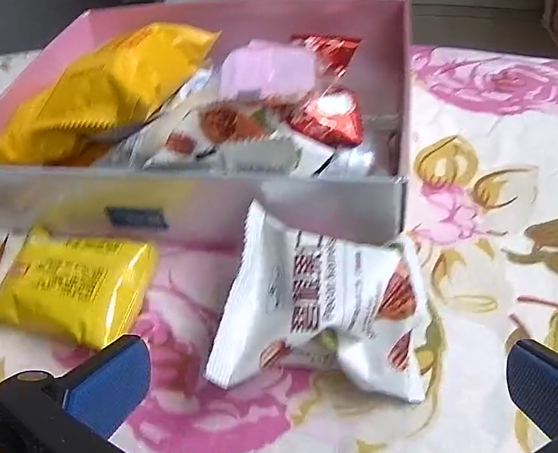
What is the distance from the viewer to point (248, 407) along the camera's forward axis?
20.8cm

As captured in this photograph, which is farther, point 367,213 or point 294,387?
point 367,213

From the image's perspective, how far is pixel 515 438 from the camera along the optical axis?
184mm

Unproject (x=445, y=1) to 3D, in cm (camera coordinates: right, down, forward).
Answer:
(36.7, -50.6, 114.7)

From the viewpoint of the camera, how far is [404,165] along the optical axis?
227 mm

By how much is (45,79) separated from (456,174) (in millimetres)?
281

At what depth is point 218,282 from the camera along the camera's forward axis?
25.3cm

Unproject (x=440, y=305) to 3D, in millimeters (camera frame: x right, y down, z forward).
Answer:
(69, 34, 232)

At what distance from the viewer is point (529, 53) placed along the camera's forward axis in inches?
39.05

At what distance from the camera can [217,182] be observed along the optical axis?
0.778 ft

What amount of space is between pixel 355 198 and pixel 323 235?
0.027 meters

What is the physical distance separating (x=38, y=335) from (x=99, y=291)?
0.044 m

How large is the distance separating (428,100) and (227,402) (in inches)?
8.98

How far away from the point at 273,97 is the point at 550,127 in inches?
7.43

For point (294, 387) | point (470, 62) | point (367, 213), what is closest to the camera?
point (294, 387)

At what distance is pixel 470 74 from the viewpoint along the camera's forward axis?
359 millimetres

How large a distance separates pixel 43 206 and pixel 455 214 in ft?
0.689

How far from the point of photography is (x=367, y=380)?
194 millimetres

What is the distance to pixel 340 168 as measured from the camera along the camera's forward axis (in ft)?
0.851

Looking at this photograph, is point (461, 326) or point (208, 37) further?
point (208, 37)

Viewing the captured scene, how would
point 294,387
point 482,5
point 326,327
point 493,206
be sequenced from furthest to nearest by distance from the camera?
point 482,5 > point 493,206 > point 294,387 > point 326,327

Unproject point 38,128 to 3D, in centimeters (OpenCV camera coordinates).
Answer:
(-12.9, -5.1, 27.5)

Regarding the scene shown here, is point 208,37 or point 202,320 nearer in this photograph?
point 202,320
